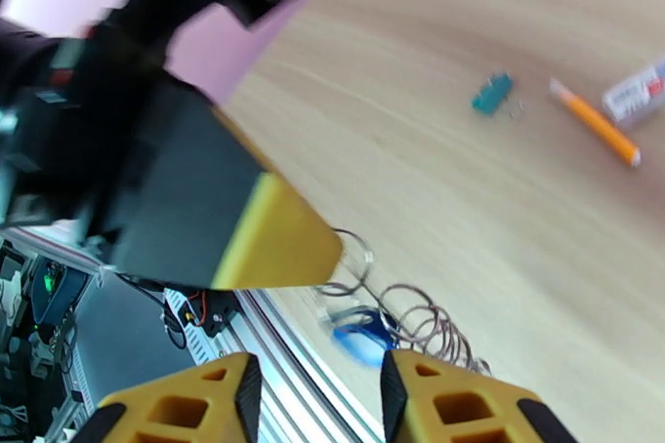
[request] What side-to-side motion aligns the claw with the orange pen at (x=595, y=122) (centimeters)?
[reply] right 27.9 cm
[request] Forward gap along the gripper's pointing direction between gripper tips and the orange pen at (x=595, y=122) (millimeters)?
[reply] 261 mm
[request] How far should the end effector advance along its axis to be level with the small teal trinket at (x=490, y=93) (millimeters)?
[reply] 356 mm
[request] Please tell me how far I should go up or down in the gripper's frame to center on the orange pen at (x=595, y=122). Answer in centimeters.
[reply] down 3.0 cm
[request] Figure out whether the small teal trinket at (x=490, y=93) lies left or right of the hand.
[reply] right
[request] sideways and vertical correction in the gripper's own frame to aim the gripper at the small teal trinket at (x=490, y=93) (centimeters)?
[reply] right 19.4 cm, down 3.7 cm
